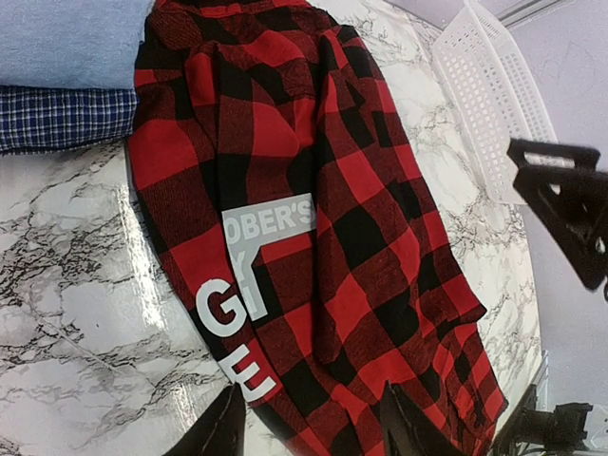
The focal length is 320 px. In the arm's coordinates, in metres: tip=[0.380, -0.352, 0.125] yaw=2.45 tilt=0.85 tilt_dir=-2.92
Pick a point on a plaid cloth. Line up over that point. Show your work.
Plaid cloth: at (298, 237)
Going straight down, the gripper lands at: (211, 352)
Gap right in the picture: about 0.060 m
Gap up in the picture: about 0.077 m
Picture right, in the arm's axes = (cos(yaw), sin(yaw)) = (cos(2.45), sin(2.45)) = (-0.770, 0.638)
Picture up, in the arm's axes = (-sin(yaw), cos(yaw)) = (-0.638, -0.770)
Move = gap right * picture right + gap up * picture up = 0.060 * (-0.770, 0.638) + 0.077 * (-0.638, -0.770) = (-0.095, -0.021) m
Goal = tip + move = (0.380, -0.352) + (-0.095, -0.021) = (0.285, -0.373) m
Distance to move = sqrt((-0.095)^2 + (-0.021)^2) = 0.097 m
Lined up already (within 0.02 m)? 0.097 >= 0.02, so no
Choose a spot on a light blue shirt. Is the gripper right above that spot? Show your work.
Light blue shirt: at (58, 43)
Going straight down, the gripper lands at: (211, 352)
Gap right in the picture: about -0.106 m
Gap up in the picture: about 0.136 m
Picture right, in the arm's axes = (cos(yaw), sin(yaw)) = (cos(2.45), sin(2.45)) = (-0.770, 0.638)
Picture up, in the arm's axes = (-sin(yaw), cos(yaw)) = (-0.638, -0.770)
Move = gap right * picture right + gap up * picture up = -0.106 * (-0.770, 0.638) + 0.136 * (-0.638, -0.770) = (-0.005, -0.172) m
Goal = tip + move = (0.380, -0.352) + (-0.005, -0.172) = (0.375, -0.524) m
Distance to move = sqrt((-0.005)^2 + (-0.172)^2) = 0.172 m
Lined up (within 0.02 m)? 0.172 >= 0.02, so no
